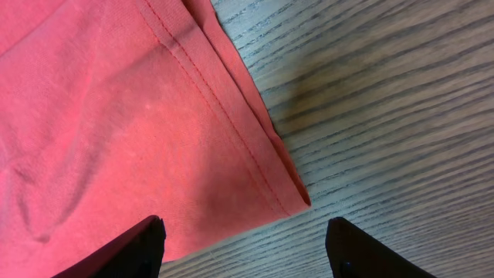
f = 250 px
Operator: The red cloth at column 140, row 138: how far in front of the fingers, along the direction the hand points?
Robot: 2.4 in.
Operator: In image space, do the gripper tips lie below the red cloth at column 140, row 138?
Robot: Yes.
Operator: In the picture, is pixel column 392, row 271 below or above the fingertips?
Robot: Below.
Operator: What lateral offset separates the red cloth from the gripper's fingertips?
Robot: Left by 2.4 in.
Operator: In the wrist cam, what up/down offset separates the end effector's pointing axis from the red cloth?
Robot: Up by 0.4 in.
